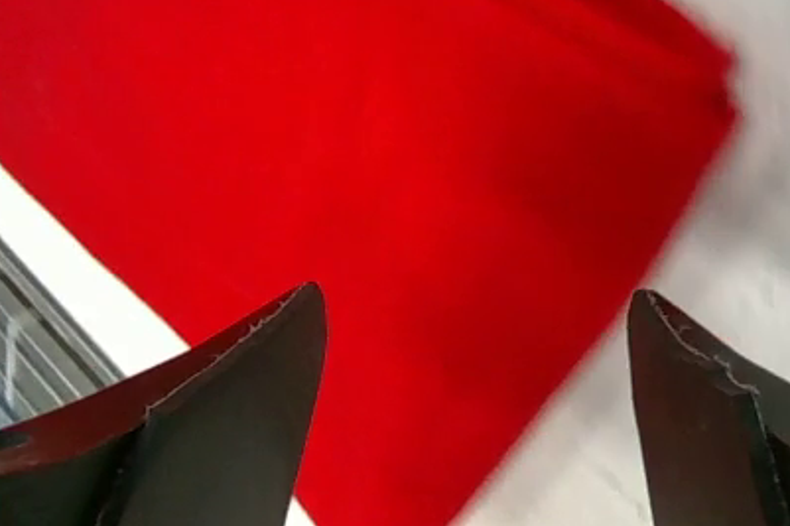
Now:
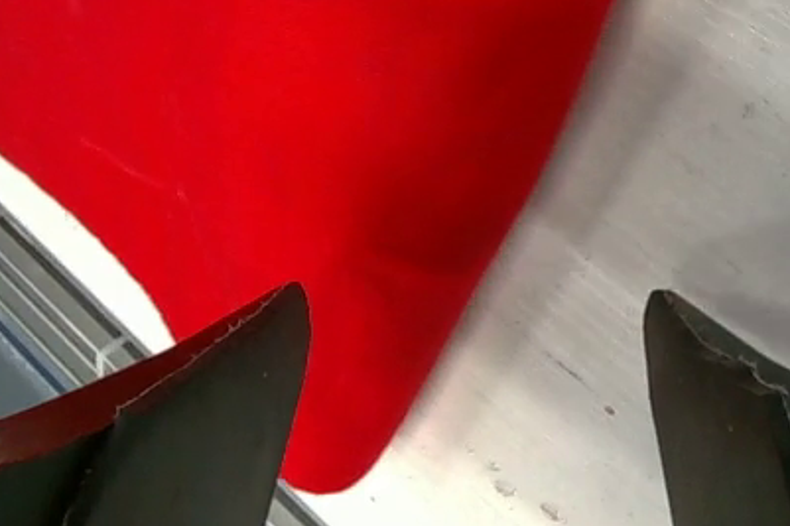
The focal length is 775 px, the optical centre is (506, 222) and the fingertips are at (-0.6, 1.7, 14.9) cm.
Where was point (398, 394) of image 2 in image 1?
[453, 494]
